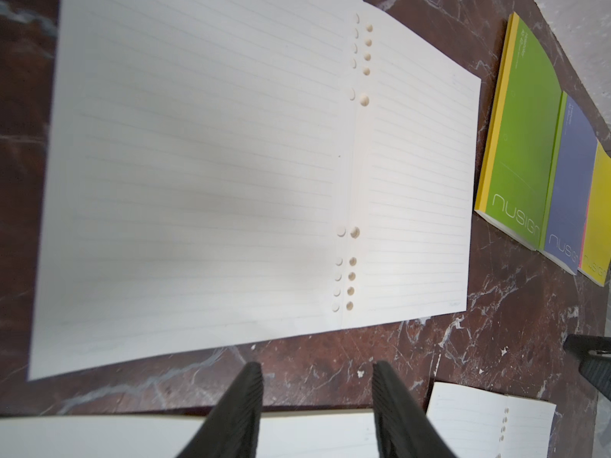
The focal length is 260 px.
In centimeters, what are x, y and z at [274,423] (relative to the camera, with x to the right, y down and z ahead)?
(-1.8, 10.7, 15.3)

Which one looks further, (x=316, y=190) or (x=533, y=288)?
(x=533, y=288)

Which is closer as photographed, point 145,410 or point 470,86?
point 145,410

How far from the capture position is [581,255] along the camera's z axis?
389 millimetres

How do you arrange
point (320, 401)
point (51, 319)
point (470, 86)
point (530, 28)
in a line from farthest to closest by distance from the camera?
point (530, 28) → point (470, 86) → point (320, 401) → point (51, 319)

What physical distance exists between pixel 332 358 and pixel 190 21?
19.8 centimetres

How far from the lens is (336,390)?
17.8cm

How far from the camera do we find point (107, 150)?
115 millimetres

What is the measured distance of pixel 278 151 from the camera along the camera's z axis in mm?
150

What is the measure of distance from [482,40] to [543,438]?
0.48 metres

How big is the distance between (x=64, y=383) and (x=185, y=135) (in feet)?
0.37

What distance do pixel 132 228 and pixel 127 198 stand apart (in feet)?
0.04

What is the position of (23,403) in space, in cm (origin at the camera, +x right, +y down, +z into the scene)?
(-11.0, 6.4, 10.7)

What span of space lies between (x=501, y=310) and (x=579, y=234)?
0.23m

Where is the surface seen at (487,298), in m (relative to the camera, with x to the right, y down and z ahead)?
(0.196, 0.070, 0.269)

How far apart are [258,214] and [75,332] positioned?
0.09 meters

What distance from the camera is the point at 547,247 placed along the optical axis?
0.32 m

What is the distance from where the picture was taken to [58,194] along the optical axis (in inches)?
4.25

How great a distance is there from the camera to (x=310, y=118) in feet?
0.52

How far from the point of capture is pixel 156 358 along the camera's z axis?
12.8cm

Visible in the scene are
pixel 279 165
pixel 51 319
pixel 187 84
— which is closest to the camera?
pixel 51 319

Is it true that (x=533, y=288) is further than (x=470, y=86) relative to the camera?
Yes

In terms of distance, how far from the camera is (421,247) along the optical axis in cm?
21.0
